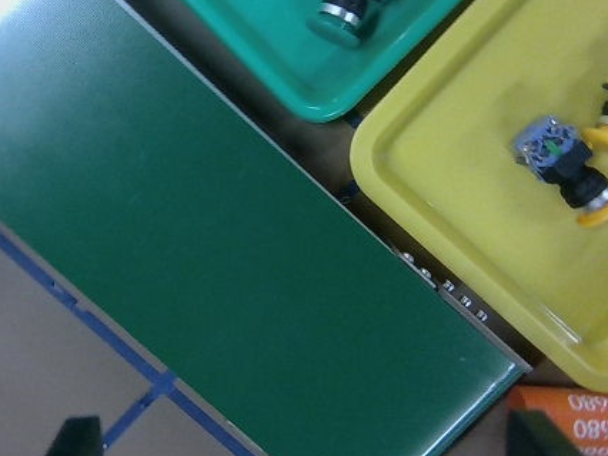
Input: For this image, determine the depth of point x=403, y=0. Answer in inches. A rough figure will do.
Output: ~17 inches
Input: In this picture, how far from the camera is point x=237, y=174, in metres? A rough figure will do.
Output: ~0.39 metres
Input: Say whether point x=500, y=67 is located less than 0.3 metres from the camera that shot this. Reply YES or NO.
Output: NO
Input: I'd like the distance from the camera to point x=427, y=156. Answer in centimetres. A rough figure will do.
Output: ~45 centimetres
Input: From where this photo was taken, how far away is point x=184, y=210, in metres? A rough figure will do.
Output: ~0.39 metres
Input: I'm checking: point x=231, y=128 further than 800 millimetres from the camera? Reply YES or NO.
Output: NO
